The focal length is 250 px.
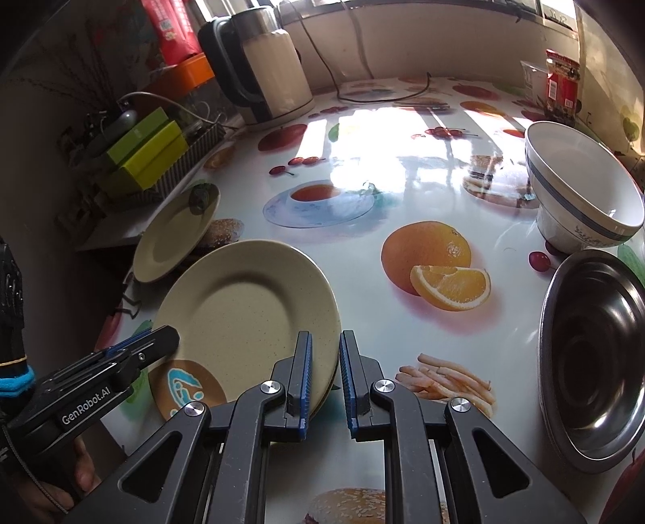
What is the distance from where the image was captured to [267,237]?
0.215 metres

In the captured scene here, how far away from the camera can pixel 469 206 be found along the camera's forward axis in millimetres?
170

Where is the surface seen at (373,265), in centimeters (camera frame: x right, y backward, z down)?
(3.5, -16.8, -0.6)

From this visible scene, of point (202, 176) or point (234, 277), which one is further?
point (202, 176)

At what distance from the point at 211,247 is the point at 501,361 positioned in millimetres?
260

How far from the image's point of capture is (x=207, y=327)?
160 mm

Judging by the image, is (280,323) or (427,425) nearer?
(427,425)

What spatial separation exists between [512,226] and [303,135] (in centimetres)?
29.3

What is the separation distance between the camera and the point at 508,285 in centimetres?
12.8

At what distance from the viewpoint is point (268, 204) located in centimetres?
24.2

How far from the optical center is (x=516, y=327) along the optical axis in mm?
113

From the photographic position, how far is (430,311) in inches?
5.44

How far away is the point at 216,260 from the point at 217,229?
0.085 meters

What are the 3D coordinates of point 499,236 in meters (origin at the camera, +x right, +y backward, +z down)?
(0.131, -0.148, -0.027)

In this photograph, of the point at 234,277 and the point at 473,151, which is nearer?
the point at 234,277

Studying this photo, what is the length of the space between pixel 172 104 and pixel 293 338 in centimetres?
57.6

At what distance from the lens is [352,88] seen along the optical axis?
16.37 inches
